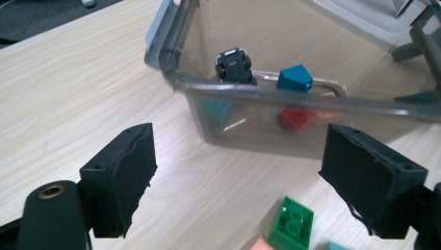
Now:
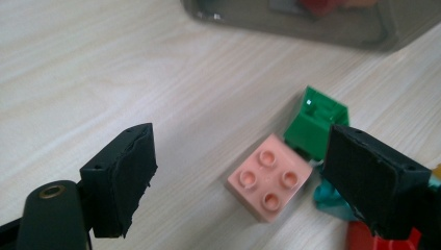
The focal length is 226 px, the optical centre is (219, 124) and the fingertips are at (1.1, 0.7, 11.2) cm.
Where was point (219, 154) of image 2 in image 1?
[226, 248]
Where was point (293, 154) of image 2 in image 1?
out of view
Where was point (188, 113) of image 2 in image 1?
[205, 217]
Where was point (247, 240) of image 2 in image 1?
out of view
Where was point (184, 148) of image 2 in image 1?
[203, 245]
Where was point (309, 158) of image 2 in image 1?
out of view
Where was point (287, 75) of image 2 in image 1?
[273, 183]
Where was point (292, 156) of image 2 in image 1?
out of view
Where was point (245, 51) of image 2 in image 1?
[243, 165]
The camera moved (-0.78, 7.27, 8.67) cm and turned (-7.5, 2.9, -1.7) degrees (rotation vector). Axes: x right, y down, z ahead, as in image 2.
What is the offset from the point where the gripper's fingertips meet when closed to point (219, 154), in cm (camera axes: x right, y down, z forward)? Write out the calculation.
In image 1: (226, 248)
Lens distortion: small
With the camera's turn undone = (226, 248) rotated by (7.5, -2.9, 1.7) degrees = (211, 212)
Shift in y = 212 - 154 = 58 px
Pixels from centre = 212 - 124 = 88 px
Depth = (focal length · move down - pixels from centre · move ahead) / shift = (226 · 7.27 - 88 · 8.67) / 58 = (1643.02 - 762.96) / 58 = 880.06 / 58 = 15.2 cm
Right of the camera = (x - centre x) · depth / focal length = (219 - 219) · 15.2 / 226 = 0.0 cm
Down from the camera = (y - centre y) · depth / focal length = (154 - 124) · 15.2 / 226 = 2.0 cm
From the fingertips = (right, down, depth) - fingertips = (0.0, 2.0, 15.2) - (1.1, 0.7, 11.2) = (-1.1, 1.3, 4.0) cm
Between the fingers? no
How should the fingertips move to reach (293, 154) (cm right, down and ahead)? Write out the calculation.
In image 1: out of view, so can't triangulate
Depth by eye ≈ 13.0 cm
Right of the camera = (x - centre x) · depth / focal length = (293 - 219) · 13.0 / 226 = 4.3 cm
Down from the camera = (y - centre y) · depth / focal length = (154 - 124) · 13.0 / 226 = 1.7 cm
From the fingertips = (right, down, depth) - fingertips = (4.3, 1.7, 13.0) - (1.1, 0.7, 11.2) = (3.2, 1.0, 1.8) cm
Between the fingers? maybe
